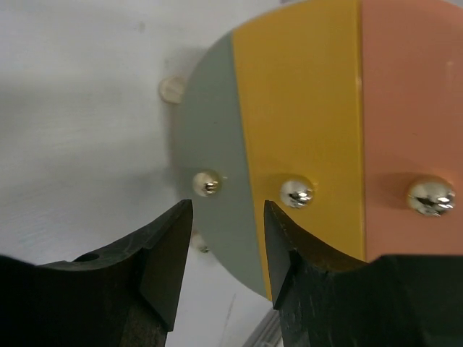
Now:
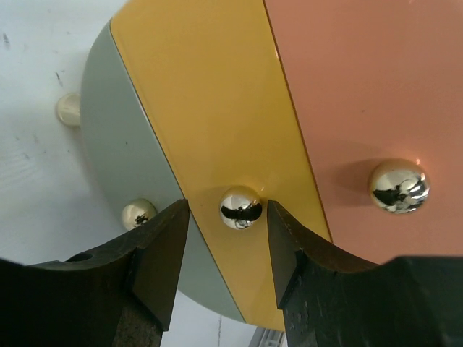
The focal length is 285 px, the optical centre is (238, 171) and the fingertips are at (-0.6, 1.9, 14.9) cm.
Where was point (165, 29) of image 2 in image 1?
[273, 44]
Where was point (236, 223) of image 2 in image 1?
[291, 202]
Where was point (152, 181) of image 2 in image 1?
[226, 157]
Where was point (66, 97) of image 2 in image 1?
[171, 78]
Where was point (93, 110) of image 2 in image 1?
[196, 92]
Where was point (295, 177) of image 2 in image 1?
[348, 176]
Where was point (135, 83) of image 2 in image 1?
[239, 81]
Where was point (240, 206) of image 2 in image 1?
[296, 191]
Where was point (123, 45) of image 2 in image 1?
[237, 50]
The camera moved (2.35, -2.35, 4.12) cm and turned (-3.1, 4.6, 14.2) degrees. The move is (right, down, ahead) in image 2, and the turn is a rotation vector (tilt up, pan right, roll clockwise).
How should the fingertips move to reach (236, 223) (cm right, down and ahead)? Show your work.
In image 1: (291, 202)
Lens distortion: small
Without the rotation = (291, 202) rotated by (3.1, -4.6, -14.2) degrees = (272, 175)
Parallax in y = 175 - 223 = -48 px
Pixels from centre = 175 - 171 = 4 px
Depth = (focal length * move down - pixels from centre * move ahead) / parallax = (285 * (-2.35) - 4 * 4.12) / (-48) = (-669.75 - 16.48) / (-48) = -686.23 / (-48) = 14.3 cm
Right of the camera = (x - centre x) * depth / focal length = (236 - 238) * 14.3 / 285 = -0.1 cm
Down from the camera = (y - centre y) * depth / focal length = (223 - 171) * 14.3 / 285 = 2.6 cm
From the fingertips = (right, down, depth) - fingertips = (-0.1, 2.6, 14.3) - (-0.6, 1.9, 14.9) = (0.5, 0.7, -0.6) cm
Would the fingertips close on that exact spot? yes
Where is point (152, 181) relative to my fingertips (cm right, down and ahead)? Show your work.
In image 1: (226, 157)
Lens distortion: small
Without the rotation = (226, 157) rotated by (3.1, -4.6, -14.2) degrees = (198, 148)
Parallax in x = 198 - 152 = 46 px
Pixels from centre = 198 - 238 = -40 px
Depth = (focal length * move right - pixels from centre * move ahead) / parallax = (285 * 2.35 - (-40) * 4.12) / 46 = (669.75 - (-164.8)) / 46 = 834.55 / 46 = 18.1 cm
Right of the camera = (x - centre x) * depth / focal length = (152 - 238) * 18.1 / 285 = -5.5 cm
Down from the camera = (y - centre y) * depth / focal length = (181 - 171) * 18.1 / 285 = 0.6 cm
From the fingertips = (right, down, depth) - fingertips = (-5.5, 0.6, 18.1) - (-0.6, 1.9, 14.9) = (-4.9, -1.3, 3.2) cm
Would the fingertips close on that exact spot? no
